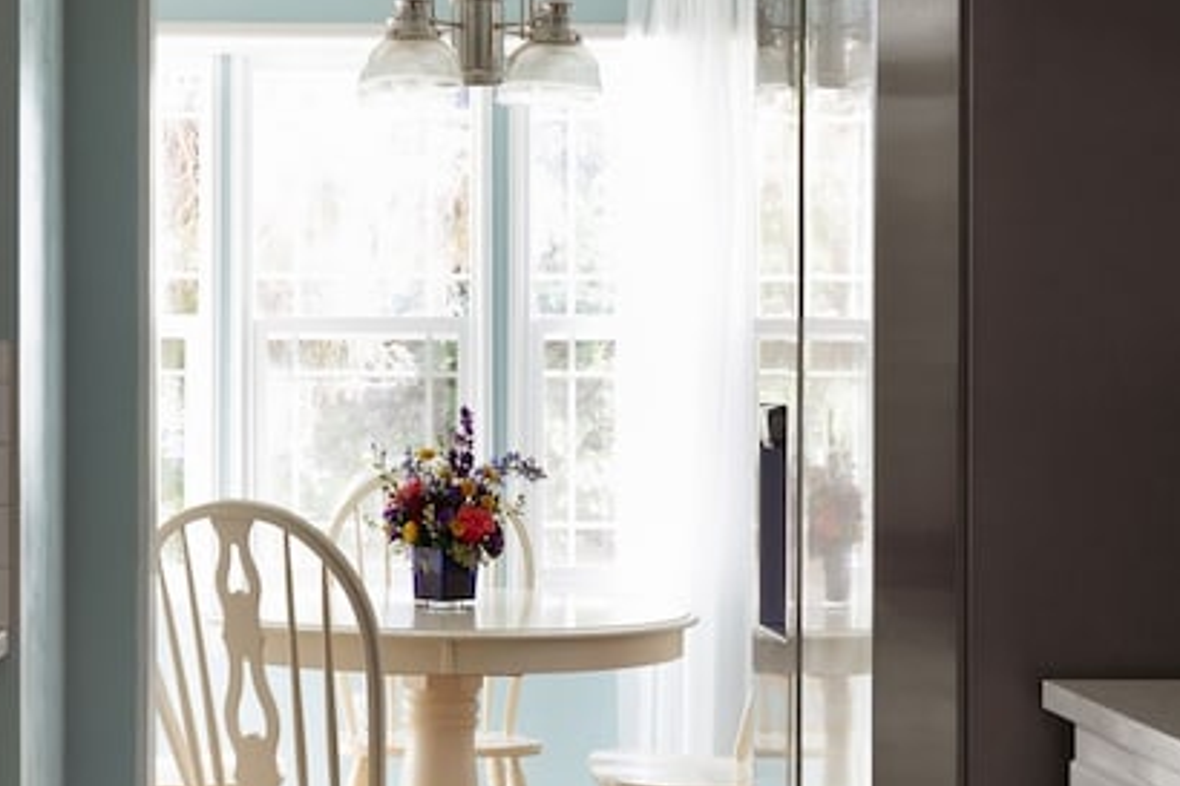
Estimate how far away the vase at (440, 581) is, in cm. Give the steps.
Opposite edges: (411, 577), (478, 577)
True size ≈ 13.6 cm
Size in the image = 478 - 411 = 67 px
Focal length ≈ 2140 px
Distance = focal length × true size / size in the image = 2140 × 13.6 / 67 = 434.4 cm
